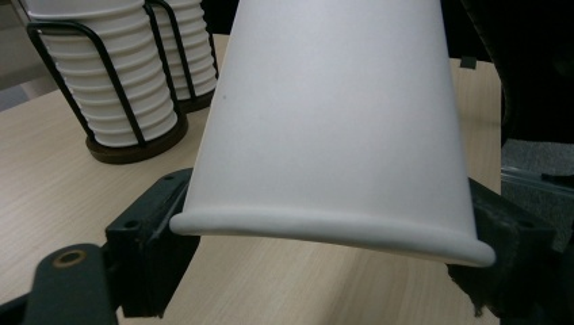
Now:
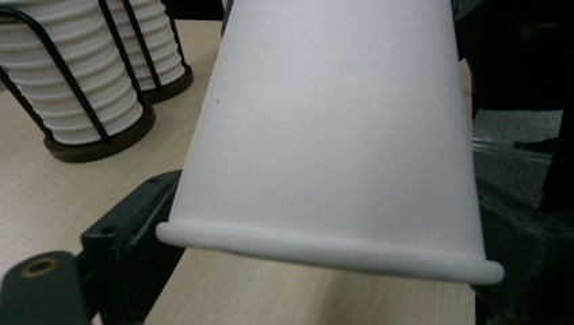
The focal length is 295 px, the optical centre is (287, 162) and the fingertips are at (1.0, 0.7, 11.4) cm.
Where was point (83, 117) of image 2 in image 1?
[124, 122]
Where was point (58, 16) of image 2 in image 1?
[115, 31]
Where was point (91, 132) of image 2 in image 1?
[130, 136]
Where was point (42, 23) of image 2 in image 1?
[101, 36]
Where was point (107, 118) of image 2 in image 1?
[146, 124]
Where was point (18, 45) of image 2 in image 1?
[77, 54]
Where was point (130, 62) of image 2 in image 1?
[170, 73]
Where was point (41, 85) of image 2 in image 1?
[91, 91]
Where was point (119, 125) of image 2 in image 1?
[156, 131]
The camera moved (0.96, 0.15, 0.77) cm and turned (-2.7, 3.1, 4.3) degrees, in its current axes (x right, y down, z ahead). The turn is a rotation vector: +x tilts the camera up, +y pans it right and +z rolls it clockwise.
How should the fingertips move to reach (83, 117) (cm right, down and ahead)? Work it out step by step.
In image 1: (124, 122)
Lens distortion: small, but the parallax is too slight for a reliable depth
Estimated depth ~ 25.5 cm
Right of the camera ~ -17.8 cm
Down from the camera ~ -4.0 cm
From the fingertips = (right, down, depth) - fingertips = (-17.8, -4.0, 25.5) - (1.0, 0.7, 11.4) = (-18.8, -4.7, 14.1) cm
Between the fingers? no
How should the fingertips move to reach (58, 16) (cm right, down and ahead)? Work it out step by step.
In image 1: (115, 31)
Lens distortion: small
With the camera's turn undone = (115, 31) rotated by (2.7, -3.1, -4.3) degrees = (78, 24)
Parallax in x = 78 - 58 = 20 px
Pixels from centre = 78 - 287 = -209 px
Depth = (focal length * move right - pixels from centre * move ahead) / parallax = (295 * 0.96 - (-209) * 0.77) / 20 = (283.2 - (-160.93)) / 20 = 444.13 / 20 = 22.2 cm
Right of the camera ~ -17.4 cm
Down from the camera ~ -11.1 cm
From the fingertips = (right, down, depth) - fingertips = (-17.4, -11.1, 22.2) - (1.0, 0.7, 11.4) = (-18.4, -11.8, 10.8) cm
Between the fingers? no
